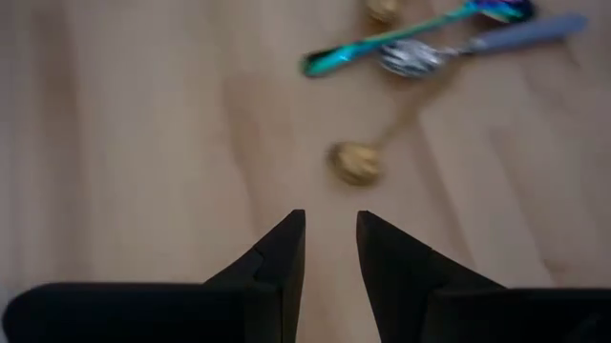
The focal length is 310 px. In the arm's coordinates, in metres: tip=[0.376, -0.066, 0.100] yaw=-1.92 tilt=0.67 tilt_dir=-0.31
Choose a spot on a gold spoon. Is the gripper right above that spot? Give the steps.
Gold spoon: pixel (353, 156)
Spot straight below the gripper: (329, 251)
Offset right in the picture ≈ 0.017 m
Offset up in the picture ≈ 0.061 m
Picture right, in the arm's axes = (cos(yaw), sin(yaw)) = (cos(-1.92), sin(-1.92)) = (-0.342, -0.940)
Picture up, in the arm's axes = (-sin(yaw), cos(yaw)) = (0.940, -0.342)
Move = offset right × picture right + offset up × picture up = 0.017 × (-0.342, -0.940) + 0.061 × (0.940, -0.342) = (0.052, -0.037) m
Goal = tip + move = (0.376, -0.066) + (0.052, -0.037) = (0.428, -0.103) m
Distance to move = √(0.052² + (-0.037)²) = 0.064 m
Lined up (within 0.02 m)? 0.064 ≥ 0.02, so no
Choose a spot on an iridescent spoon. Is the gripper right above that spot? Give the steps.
Iridescent spoon: pixel (353, 50)
Spot straight below the gripper: (329, 251)
Offset right in the picture ≈ 0.022 m
Offset up in the picture ≈ 0.149 m
Picture right, in the arm's axes = (cos(yaw), sin(yaw)) = (cos(-1.92), sin(-1.92)) = (-0.342, -0.940)
Picture up, in the arm's axes = (-sin(yaw), cos(yaw)) = (0.940, -0.342)
Move = offset right × picture right + offset up × picture up = 0.022 × (-0.342, -0.940) + 0.149 × (0.940, -0.342) = (0.133, -0.072) m
Goal = tip + move = (0.376, -0.066) + (0.133, -0.072) = (0.509, -0.138) m
Distance to move = √(0.133² + (-0.072)²) = 0.151 m
Lined up (within 0.02 m)? 0.151 ≥ 0.02, so no
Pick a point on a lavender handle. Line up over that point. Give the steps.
Lavender handle: pixel (527, 33)
Spot straight below the gripper: (329, 251)
Offset right in the picture ≈ 0.158 m
Offset up in the picture ≈ 0.161 m
Picture right, in the arm's axes = (cos(yaw), sin(yaw)) = (cos(-1.92), sin(-1.92)) = (-0.342, -0.940)
Picture up, in the arm's axes = (-sin(yaw), cos(yaw)) = (0.940, -0.342)
Move = offset right × picture right + offset up × picture up = 0.158 × (-0.342, -0.940) + 0.161 × (0.940, -0.342) = (0.097, -0.204) m
Goal = tip + move = (0.376, -0.066) + (0.097, -0.204) = (0.473, -0.270) m
Distance to move = √(0.097² + (-0.204)²) = 0.226 m
Lined up already (within 0.02 m)? 0.226 ≥ 0.02, so no
